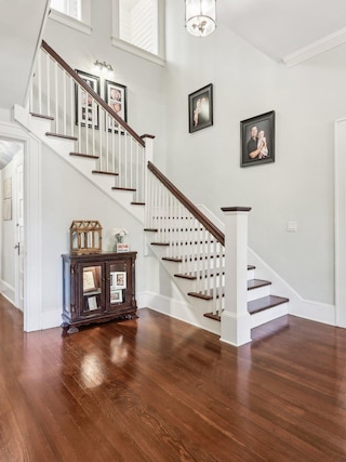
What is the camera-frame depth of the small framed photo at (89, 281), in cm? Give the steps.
Edge pixels: (88, 268), (89, 291)
Real size across the line of sight ≈ 27.0 cm
Size in the image = √((89 − 88)² + (291 − 268)²) = 23 px
Focal length ≈ 300 px
Distance from the camera = focal length × real size / size in the image = 300 × 27.0 / 23 = 352.2 cm
